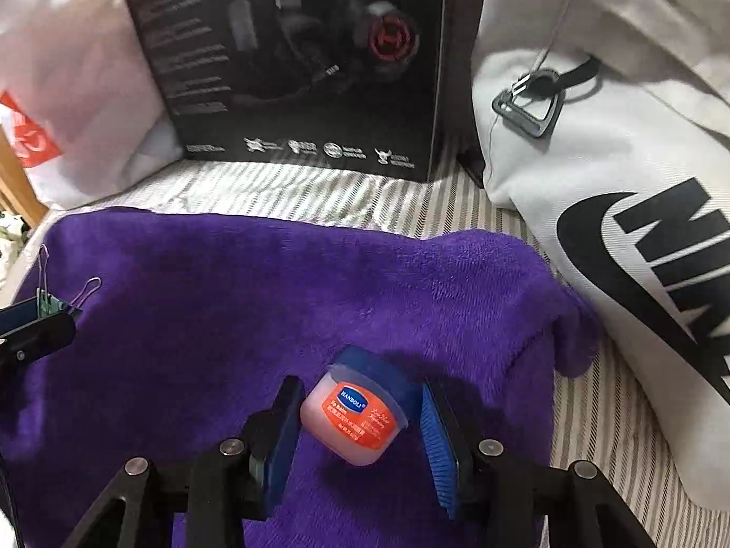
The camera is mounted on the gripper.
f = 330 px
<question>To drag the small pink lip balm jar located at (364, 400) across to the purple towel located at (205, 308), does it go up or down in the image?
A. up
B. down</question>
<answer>A.</answer>
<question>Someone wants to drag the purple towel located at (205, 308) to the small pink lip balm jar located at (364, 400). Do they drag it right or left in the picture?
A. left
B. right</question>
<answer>B.</answer>
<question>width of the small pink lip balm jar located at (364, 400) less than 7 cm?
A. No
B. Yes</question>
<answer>B.</answer>
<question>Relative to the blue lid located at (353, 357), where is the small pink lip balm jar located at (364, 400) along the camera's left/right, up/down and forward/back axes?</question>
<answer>Right by 0.4 cm / down by 1.3 cm / back by 0.8 cm.</answer>
